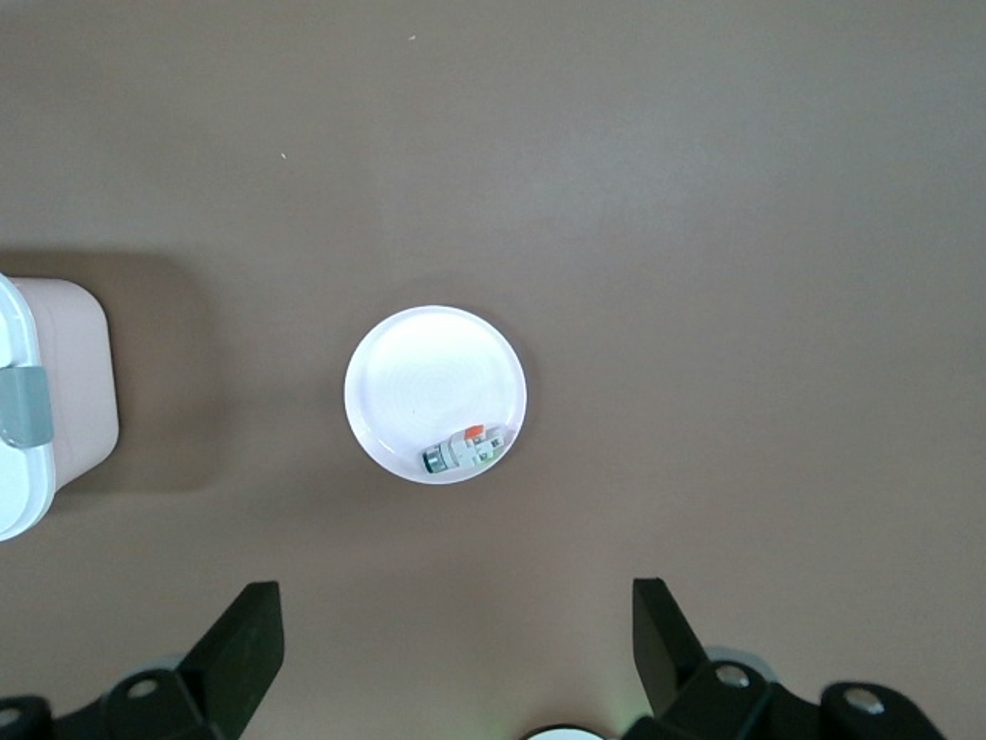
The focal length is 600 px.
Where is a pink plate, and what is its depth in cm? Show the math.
Location: (418, 376)
Endpoints: (344, 395), (527, 395)
Size in the image = 527 - 344 = 183 px
Physical size: about 18.6 cm
Depth = focal length * physical size / size in the image = 600 * 18.6 / 183 = 61.0 cm
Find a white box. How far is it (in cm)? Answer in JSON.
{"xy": [48, 386], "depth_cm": 50.3}
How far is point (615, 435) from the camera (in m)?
0.623
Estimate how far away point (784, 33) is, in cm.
55.3
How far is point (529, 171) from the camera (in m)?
0.580
